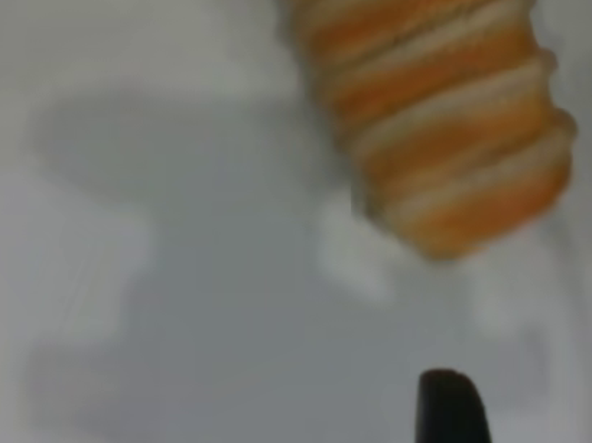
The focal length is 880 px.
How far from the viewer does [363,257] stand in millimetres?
267

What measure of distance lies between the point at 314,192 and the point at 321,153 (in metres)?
0.01

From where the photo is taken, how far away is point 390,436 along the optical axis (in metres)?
0.27

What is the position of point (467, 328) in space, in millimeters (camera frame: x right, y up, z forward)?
(52, -33, 270)

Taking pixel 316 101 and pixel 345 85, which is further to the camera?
pixel 316 101

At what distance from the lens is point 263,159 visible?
264mm

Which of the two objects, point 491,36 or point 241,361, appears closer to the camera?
point 491,36

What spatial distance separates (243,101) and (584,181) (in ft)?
0.35

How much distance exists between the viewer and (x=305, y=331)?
0.871 ft

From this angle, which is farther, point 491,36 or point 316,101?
point 316,101

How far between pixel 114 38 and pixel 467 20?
10.2 cm

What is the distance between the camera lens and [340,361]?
26.7cm

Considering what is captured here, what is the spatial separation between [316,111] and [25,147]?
0.279 ft

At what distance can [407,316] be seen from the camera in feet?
0.88

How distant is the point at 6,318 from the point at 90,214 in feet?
0.13

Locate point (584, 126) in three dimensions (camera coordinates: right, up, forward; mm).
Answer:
(88, 29, 271)

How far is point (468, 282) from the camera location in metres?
0.27

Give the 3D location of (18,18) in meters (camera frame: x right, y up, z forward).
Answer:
(-0.079, 0.058, 0.257)

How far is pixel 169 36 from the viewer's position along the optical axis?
261mm

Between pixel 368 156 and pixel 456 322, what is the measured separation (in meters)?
0.07

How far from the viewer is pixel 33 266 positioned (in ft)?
0.85
